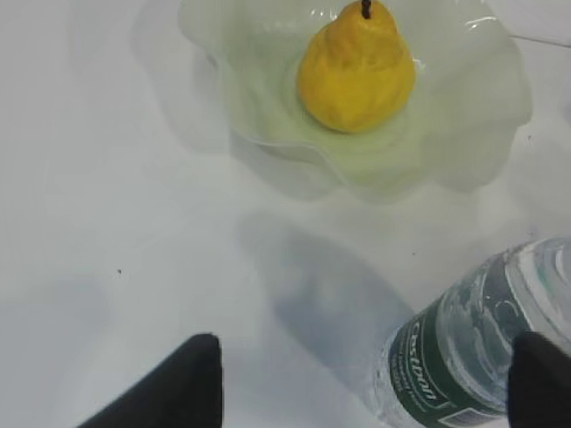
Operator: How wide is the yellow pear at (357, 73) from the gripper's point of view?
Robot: 2.7 inches.
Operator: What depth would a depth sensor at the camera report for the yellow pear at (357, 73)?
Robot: 13.0 inches.
